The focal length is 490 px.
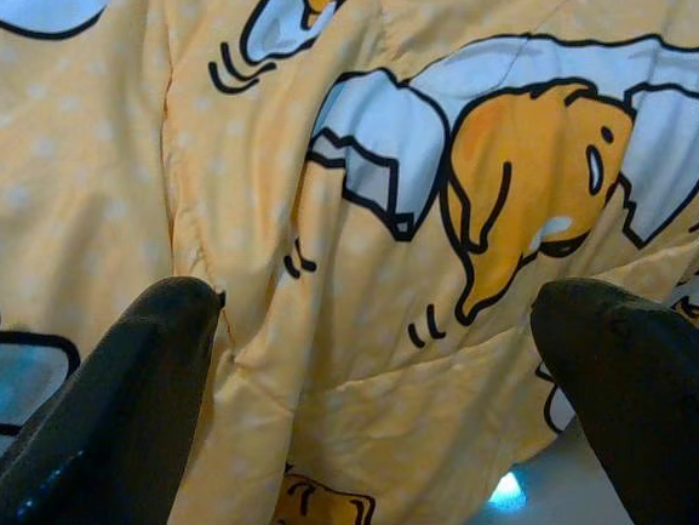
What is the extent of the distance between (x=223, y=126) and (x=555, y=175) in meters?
0.21

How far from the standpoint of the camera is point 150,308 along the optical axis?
0.266 feet

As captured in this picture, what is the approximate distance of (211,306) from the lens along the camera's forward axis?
3.88 inches

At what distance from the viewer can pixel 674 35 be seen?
0.37m

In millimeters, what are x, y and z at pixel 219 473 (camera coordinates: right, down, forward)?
(-75, 122, 285)

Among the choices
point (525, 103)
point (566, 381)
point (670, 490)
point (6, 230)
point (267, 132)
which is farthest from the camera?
point (525, 103)

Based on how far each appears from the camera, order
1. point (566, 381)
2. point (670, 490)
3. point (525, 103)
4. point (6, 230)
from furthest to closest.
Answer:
point (525, 103) → point (6, 230) → point (566, 381) → point (670, 490)

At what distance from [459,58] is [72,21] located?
0.847 ft

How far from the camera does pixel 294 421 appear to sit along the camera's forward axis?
12.37 inches

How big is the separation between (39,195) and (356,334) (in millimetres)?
186

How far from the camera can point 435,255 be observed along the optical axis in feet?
0.99

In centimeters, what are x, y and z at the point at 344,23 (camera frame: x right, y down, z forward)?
(-0.3, -15.9, 32.3)

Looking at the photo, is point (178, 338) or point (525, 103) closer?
point (178, 338)

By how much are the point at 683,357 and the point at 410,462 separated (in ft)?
1.12

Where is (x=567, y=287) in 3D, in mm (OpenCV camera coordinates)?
(42, 5, 94)

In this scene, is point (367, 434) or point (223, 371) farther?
point (367, 434)

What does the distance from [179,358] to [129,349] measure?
0.041 feet

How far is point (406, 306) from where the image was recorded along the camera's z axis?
30.7 centimetres

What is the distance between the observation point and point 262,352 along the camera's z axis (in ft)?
0.86

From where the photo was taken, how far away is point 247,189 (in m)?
0.27

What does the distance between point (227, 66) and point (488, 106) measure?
169mm

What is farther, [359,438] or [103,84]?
[359,438]

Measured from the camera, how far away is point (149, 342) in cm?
7.1
